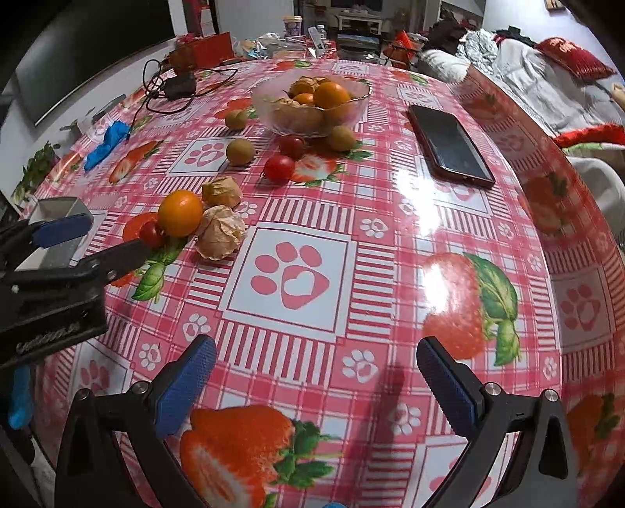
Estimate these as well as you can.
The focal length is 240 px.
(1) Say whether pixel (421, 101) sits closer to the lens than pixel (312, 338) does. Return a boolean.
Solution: false
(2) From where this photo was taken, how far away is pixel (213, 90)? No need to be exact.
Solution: ~33 cm
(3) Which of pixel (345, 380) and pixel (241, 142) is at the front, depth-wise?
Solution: pixel (345, 380)
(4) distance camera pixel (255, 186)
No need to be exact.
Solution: ~19 cm
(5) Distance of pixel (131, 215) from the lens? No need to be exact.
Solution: ~18 cm
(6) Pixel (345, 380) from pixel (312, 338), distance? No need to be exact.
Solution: ~3 cm
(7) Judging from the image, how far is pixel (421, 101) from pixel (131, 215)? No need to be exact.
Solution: ~43 cm
